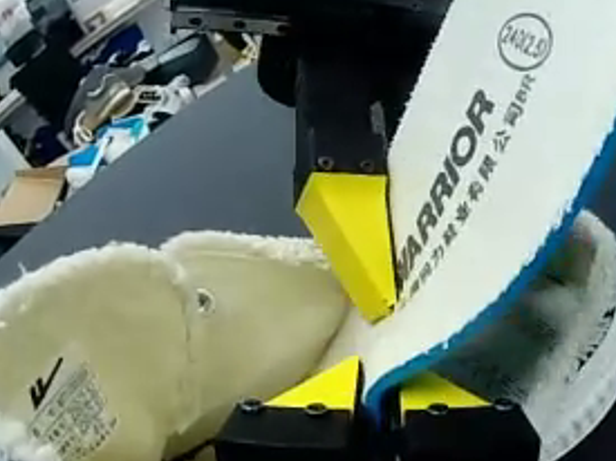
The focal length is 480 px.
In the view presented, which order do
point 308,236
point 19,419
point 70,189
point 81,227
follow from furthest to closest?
point 70,189 → point 81,227 → point 308,236 → point 19,419

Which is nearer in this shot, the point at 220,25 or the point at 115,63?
the point at 220,25

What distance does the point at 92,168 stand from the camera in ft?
3.892

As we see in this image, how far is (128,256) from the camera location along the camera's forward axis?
11.3 centimetres

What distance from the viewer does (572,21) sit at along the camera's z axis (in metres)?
0.070

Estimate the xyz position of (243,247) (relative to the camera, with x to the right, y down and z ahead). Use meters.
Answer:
(-0.018, 0.005, 0.130)

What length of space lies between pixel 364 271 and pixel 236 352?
0.054 m

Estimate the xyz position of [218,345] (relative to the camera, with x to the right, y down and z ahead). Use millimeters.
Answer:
(-28, 35, 141)

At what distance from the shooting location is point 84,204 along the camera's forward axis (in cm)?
50.9

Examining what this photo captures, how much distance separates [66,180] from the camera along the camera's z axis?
133.9cm

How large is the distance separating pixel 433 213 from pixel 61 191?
1.425m

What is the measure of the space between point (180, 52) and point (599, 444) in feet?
5.250

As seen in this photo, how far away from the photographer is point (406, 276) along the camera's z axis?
4.45 inches

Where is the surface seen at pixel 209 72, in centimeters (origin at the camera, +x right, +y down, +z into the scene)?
(-34.8, -52.8, 153.2)

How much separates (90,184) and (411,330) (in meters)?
0.541

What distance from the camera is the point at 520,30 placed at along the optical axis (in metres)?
0.083

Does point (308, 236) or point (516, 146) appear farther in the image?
point (308, 236)

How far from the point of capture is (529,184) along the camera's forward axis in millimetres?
77

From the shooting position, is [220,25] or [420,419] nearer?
[420,419]

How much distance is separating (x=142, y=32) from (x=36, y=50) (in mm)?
1231

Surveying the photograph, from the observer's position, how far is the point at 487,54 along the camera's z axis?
0.306ft

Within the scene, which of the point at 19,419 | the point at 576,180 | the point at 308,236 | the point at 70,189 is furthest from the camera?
the point at 70,189

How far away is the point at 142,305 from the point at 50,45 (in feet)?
10.813
